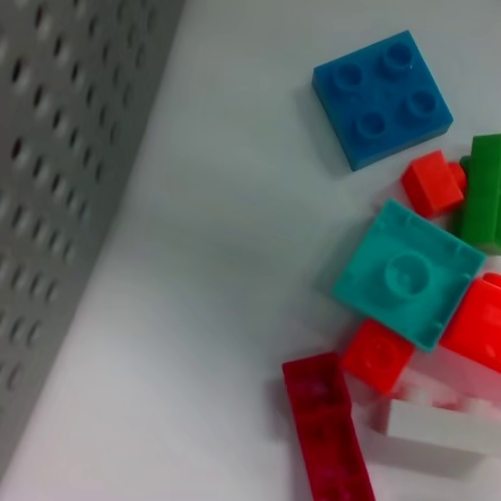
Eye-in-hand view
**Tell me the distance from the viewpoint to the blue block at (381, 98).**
19.6 centimeters

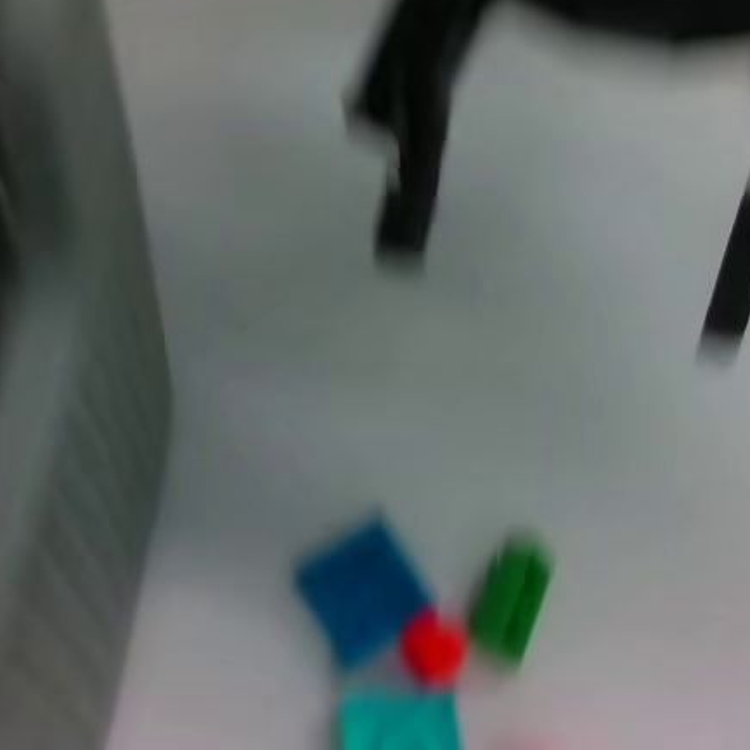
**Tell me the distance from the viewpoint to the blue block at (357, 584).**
30.8 centimeters

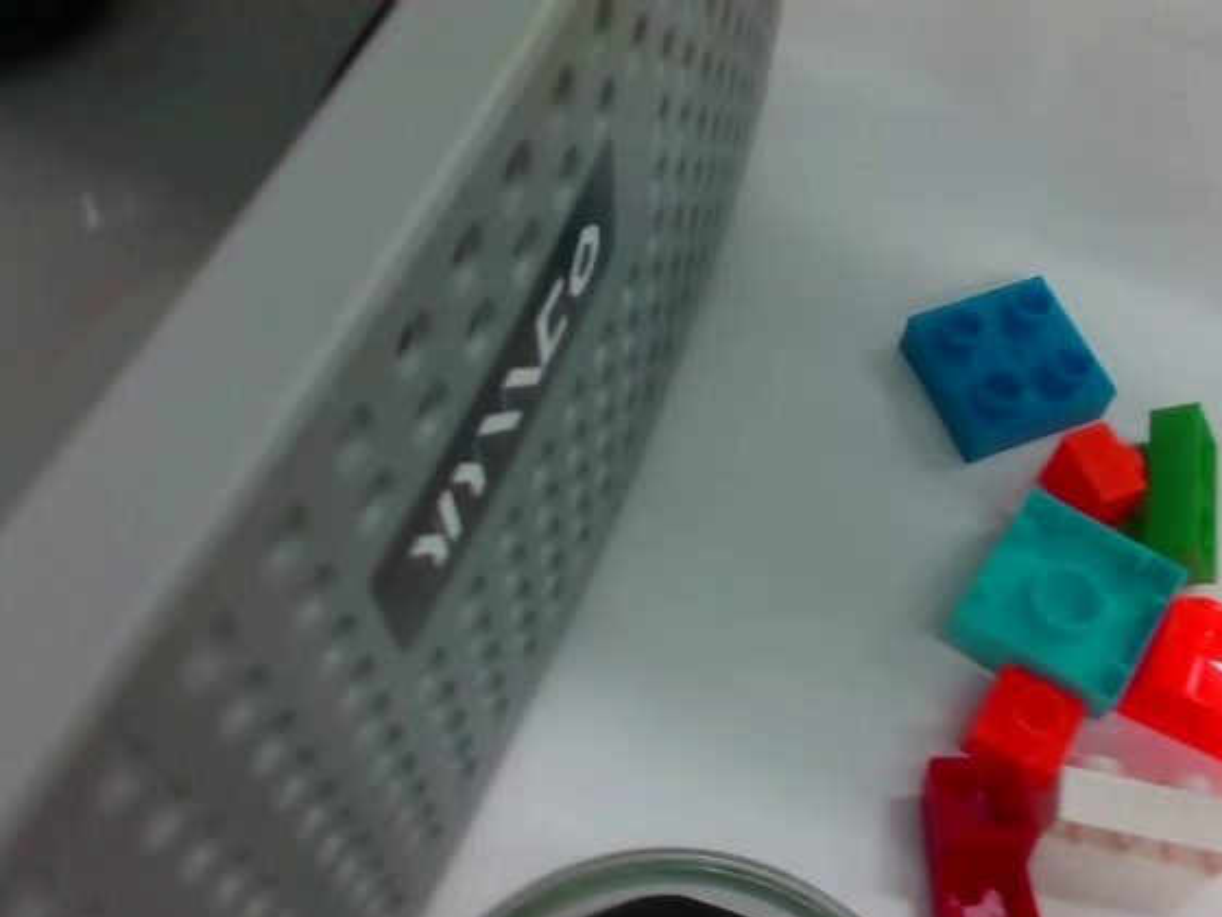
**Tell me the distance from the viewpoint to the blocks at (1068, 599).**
23.8 centimeters

